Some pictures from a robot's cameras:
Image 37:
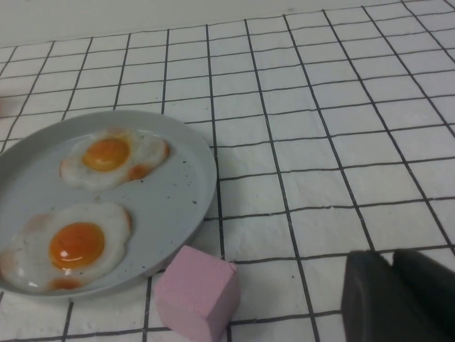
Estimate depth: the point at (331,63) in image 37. 0.443 m
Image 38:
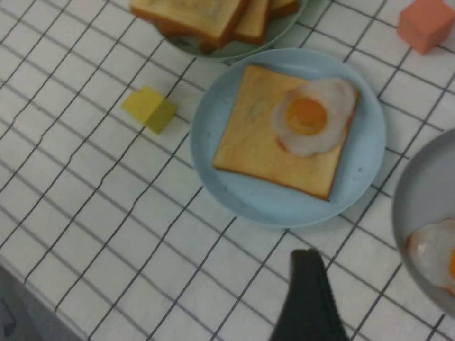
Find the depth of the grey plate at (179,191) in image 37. 0.323 m
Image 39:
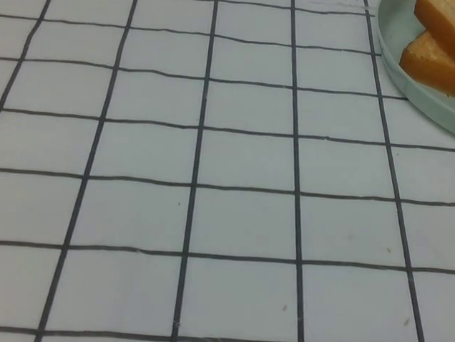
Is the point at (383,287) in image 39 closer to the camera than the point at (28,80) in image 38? Yes
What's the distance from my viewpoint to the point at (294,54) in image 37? 0.463 m
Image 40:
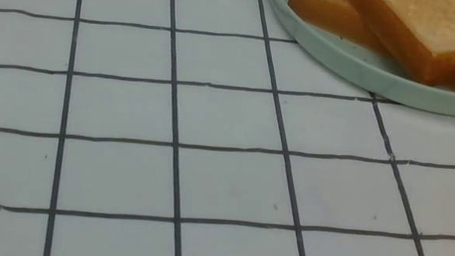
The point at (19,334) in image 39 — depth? 0.235 m
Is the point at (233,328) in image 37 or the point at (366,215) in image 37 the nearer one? The point at (233,328) in image 37
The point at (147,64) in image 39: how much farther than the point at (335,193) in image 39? 0.056 m
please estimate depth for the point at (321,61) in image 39 0.366 m
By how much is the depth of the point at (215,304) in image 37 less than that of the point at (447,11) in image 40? 0.120 m
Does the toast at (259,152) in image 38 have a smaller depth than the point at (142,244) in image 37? No
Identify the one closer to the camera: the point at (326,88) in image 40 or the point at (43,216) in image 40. The point at (43,216) in image 40
